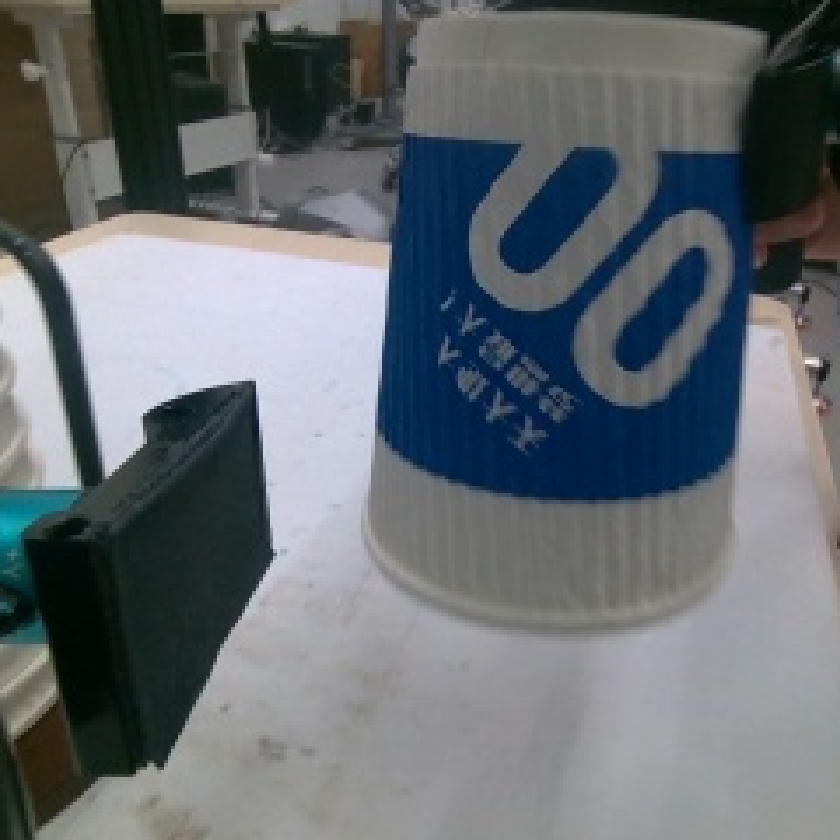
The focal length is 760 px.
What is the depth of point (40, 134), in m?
2.315
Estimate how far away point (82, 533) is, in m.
0.067
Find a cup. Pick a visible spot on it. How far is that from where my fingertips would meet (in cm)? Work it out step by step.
Where the fingertips would meet: pixel (551, 469), depth ≈ 11.4 cm
Cup: pixel (551, 512), depth ≈ 11.7 cm
Ahead = object depth - fingertip depth = 11.7 - 11.4 = 0.3 cm
Right of the fingertips ≈ 0.0 cm
Down from the fingertips ≈ 0.7 cm
Straight-line distance = √(ahead² + right² + down²) = √(0.3² + 0.0² + 0.7²) = 0.8 cm
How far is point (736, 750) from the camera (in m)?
0.216
